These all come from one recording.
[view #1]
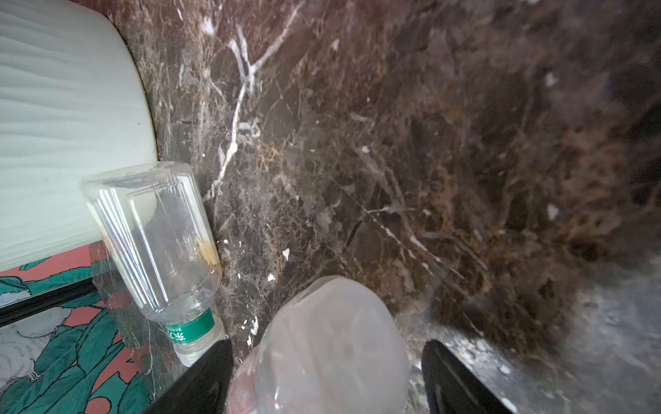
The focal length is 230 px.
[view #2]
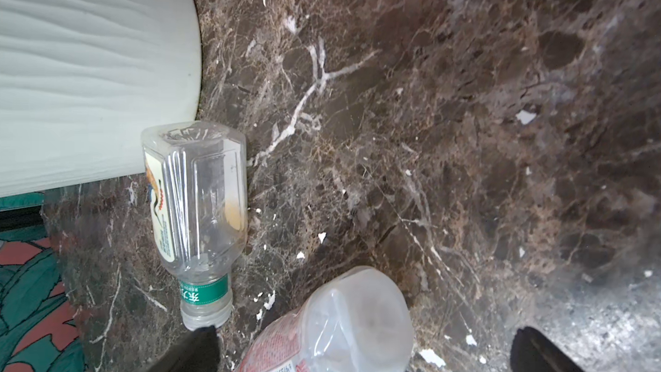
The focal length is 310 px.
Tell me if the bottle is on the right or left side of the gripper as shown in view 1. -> left
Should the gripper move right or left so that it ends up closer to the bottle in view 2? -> left
